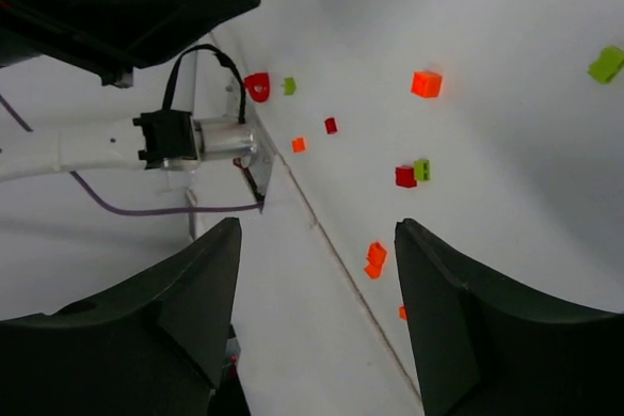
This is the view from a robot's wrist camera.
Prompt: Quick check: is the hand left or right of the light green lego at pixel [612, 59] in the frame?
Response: Left

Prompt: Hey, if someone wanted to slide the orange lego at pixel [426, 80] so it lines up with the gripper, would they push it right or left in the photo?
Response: Left

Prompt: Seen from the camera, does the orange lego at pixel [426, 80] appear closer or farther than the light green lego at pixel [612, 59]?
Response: Farther

